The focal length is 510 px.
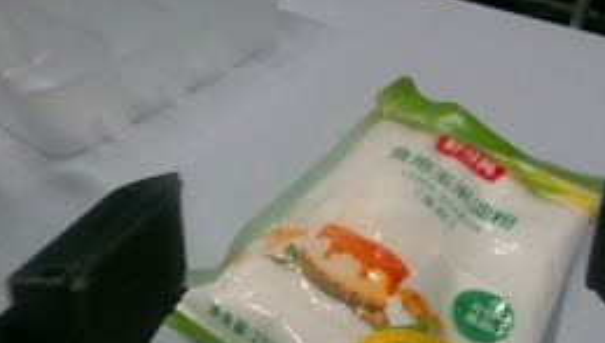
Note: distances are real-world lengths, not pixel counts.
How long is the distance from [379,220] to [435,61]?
0.752 ft

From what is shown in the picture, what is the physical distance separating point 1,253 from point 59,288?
0.237 metres

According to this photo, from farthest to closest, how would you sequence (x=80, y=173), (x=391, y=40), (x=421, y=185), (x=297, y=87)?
(x=391, y=40), (x=297, y=87), (x=80, y=173), (x=421, y=185)

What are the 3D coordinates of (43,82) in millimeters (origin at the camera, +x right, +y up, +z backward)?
(-194, 67, -396)

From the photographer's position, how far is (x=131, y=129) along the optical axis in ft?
1.134

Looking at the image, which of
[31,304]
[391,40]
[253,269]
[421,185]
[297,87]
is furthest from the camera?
[391,40]

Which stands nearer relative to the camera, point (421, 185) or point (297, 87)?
point (421, 185)

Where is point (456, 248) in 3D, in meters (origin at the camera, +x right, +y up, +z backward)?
(0.070, -0.035, -0.226)

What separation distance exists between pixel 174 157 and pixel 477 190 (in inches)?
7.23

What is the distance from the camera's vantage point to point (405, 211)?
23.3 cm

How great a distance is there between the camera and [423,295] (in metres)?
0.204

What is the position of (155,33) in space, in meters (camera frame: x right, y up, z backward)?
(-0.103, 0.097, -0.365)

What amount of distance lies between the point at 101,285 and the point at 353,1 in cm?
48.6

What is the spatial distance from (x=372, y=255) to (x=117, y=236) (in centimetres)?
14.9

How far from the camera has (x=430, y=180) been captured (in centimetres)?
24.9

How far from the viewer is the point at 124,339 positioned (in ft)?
0.254

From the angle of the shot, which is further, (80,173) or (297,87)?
(297,87)

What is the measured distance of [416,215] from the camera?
23.2 centimetres

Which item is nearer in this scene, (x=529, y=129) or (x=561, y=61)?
(x=529, y=129)

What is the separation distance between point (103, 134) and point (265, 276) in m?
0.182

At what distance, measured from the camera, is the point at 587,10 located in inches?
63.43

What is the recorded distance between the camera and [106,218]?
0.266 ft

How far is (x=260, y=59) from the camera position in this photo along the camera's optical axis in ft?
1.377
